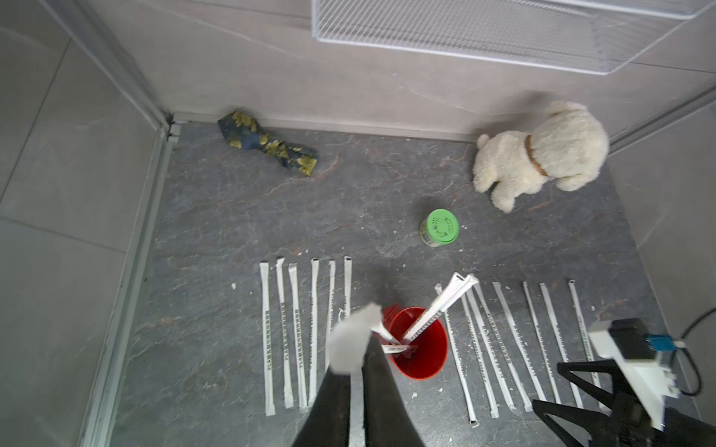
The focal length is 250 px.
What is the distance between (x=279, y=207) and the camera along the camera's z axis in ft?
1.711

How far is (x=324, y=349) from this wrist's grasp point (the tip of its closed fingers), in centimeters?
40.6

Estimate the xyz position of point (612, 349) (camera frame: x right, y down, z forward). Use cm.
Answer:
(28.3, 14.1, 27.7)

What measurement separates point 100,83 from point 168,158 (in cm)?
14.6

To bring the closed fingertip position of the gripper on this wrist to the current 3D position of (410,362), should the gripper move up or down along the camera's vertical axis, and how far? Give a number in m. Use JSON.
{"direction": "down", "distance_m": 0.174}

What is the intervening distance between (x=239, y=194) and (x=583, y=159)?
64.2cm

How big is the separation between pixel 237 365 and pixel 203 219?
0.857 feet

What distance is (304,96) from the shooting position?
537mm

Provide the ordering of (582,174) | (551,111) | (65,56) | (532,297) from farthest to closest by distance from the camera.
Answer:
(532,297) → (551,111) → (582,174) → (65,56)

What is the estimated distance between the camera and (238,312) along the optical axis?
451 mm

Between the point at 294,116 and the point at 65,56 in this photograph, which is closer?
the point at 65,56

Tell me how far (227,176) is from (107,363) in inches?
14.36

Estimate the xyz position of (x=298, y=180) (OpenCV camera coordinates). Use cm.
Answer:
(-12.8, -6.9, 54.6)

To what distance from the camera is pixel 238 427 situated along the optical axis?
0.401 metres

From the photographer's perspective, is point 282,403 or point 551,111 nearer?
point 282,403

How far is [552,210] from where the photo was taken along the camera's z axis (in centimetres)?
62.4

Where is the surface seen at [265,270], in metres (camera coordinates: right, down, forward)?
(-0.174, 0.100, 0.476)

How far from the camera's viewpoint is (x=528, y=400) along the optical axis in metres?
0.475

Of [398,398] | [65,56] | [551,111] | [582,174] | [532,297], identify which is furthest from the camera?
[532,297]

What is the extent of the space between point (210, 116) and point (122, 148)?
171mm

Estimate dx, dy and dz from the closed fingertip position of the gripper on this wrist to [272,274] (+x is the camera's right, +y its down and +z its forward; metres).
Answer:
(-0.163, 0.058, 0.384)

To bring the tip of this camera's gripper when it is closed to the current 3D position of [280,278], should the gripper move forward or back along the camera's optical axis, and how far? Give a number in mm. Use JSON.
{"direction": "forward", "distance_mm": 378}

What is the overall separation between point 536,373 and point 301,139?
0.668 metres

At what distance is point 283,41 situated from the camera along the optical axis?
42.8 centimetres

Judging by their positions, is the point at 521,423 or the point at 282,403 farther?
the point at 521,423

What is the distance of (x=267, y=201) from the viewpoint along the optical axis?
52.2 cm

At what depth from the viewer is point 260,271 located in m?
0.478
